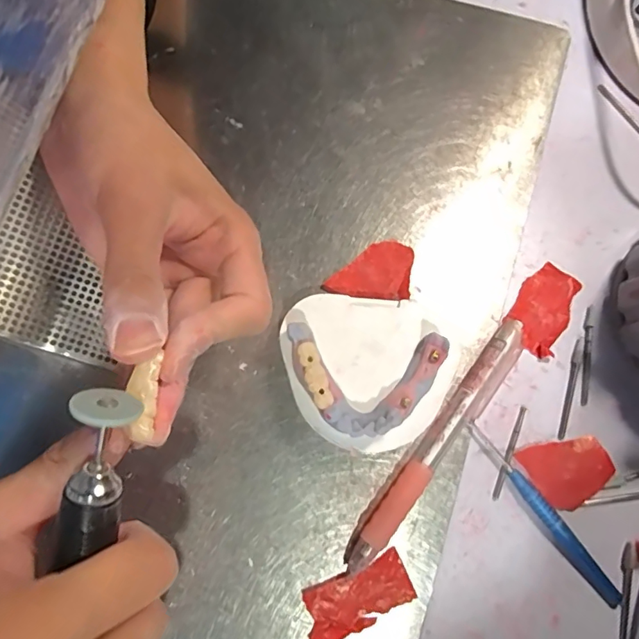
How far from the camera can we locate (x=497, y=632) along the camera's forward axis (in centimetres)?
21.5

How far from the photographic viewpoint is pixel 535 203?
25.0 cm

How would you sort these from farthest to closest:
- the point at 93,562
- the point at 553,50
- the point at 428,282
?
the point at 553,50, the point at 428,282, the point at 93,562

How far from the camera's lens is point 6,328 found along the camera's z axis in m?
0.214

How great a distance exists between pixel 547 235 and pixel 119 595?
0.237m

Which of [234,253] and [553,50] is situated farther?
[553,50]

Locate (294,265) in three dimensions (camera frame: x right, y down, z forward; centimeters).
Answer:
(-1.2, -2.7, 24.2)

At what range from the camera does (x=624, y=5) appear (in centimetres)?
24.0

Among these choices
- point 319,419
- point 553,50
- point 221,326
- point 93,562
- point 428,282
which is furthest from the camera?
point 553,50

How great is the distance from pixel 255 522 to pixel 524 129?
23.8 cm

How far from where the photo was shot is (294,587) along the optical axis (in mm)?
215

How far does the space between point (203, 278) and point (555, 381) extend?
0.561ft

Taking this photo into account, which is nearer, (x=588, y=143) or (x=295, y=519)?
(x=295, y=519)

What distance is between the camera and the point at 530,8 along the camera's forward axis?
27.3 cm

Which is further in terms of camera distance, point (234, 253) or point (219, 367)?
point (219, 367)

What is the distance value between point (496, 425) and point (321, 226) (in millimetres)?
128

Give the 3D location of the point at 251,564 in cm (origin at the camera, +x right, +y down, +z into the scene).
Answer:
(-3.0, 10.9, 21.7)

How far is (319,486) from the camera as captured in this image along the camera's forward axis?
22.3cm

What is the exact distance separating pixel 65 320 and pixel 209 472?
0.096 metres

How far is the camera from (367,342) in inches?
8.68

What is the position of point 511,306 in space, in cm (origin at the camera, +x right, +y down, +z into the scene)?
(9.5, -0.6, 24.0)

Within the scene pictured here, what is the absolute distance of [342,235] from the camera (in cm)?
24.5

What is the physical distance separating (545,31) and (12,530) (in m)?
0.337
